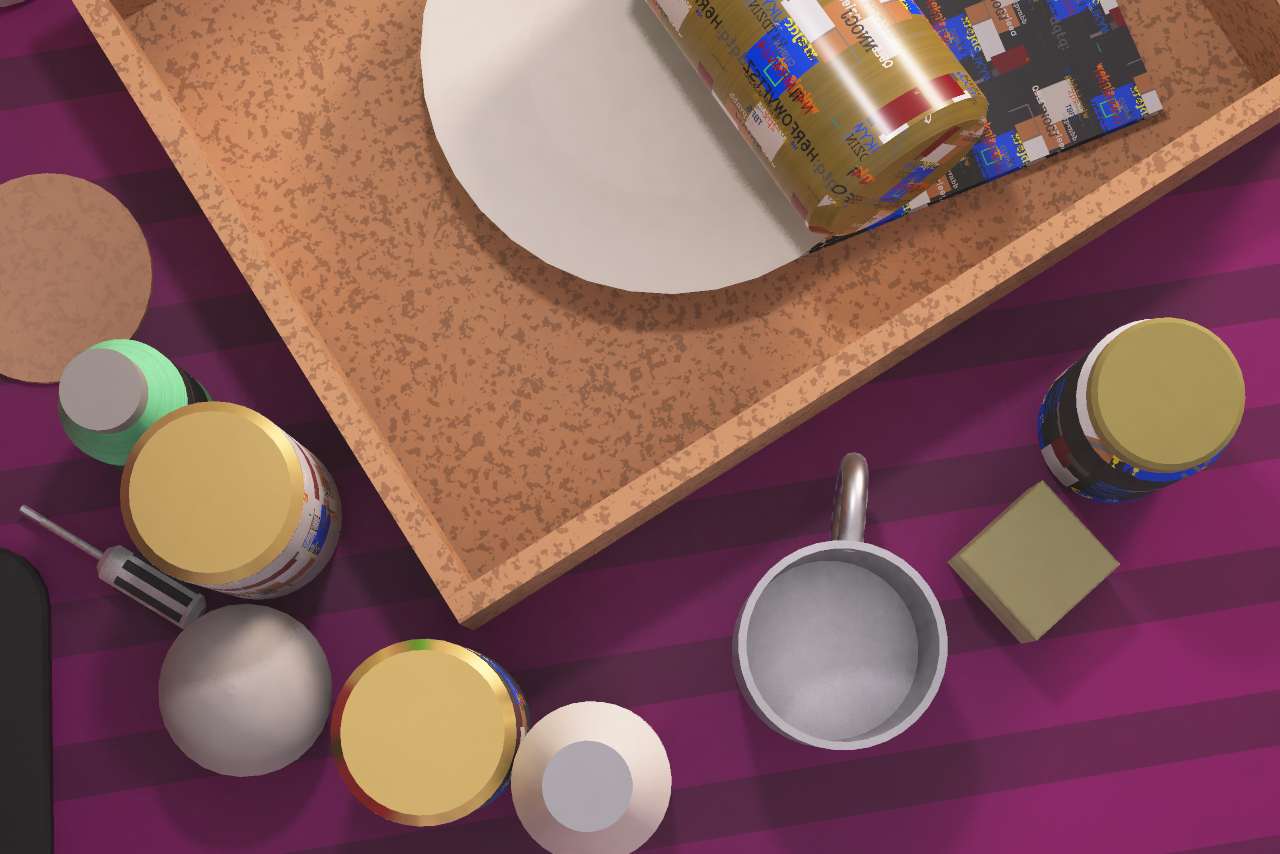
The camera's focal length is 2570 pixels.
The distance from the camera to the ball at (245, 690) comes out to 96.4 cm.
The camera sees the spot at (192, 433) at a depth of 91.9 cm.
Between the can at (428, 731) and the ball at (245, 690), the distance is 9.3 cm.
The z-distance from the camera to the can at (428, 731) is 90.7 cm.
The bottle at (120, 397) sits 93.1 cm from the camera.
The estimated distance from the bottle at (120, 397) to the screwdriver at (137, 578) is 11.4 cm.
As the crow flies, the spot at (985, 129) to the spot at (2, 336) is 40.7 cm.
